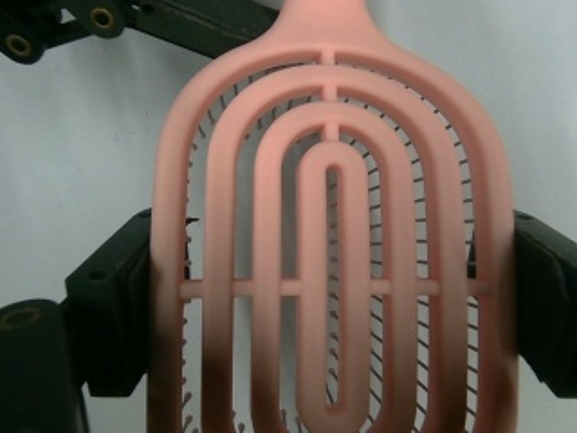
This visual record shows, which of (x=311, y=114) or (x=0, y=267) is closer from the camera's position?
(x=311, y=114)

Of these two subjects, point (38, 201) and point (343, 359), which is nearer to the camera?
point (343, 359)

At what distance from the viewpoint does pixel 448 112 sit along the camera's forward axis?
0.254 feet

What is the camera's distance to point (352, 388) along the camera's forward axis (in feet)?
0.227

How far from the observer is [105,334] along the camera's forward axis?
0.065 meters

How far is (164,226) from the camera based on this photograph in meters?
0.075

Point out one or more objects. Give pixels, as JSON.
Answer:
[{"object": "pink vented hairbrush", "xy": [330, 271]}]

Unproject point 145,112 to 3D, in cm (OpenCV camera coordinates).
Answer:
(-4.9, -3.5, 13.4)

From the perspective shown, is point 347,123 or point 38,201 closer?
point 347,123

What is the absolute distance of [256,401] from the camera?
6.9 centimetres

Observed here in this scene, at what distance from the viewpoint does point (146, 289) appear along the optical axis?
7.5 centimetres

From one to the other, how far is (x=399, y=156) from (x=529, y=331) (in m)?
0.041

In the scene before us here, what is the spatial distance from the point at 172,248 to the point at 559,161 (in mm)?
136

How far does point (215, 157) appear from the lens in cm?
7.3

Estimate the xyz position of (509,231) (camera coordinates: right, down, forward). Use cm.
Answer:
(4.3, 0.3, 7.6)

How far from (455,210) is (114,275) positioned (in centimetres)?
6.1

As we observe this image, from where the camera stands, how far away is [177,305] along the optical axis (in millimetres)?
74
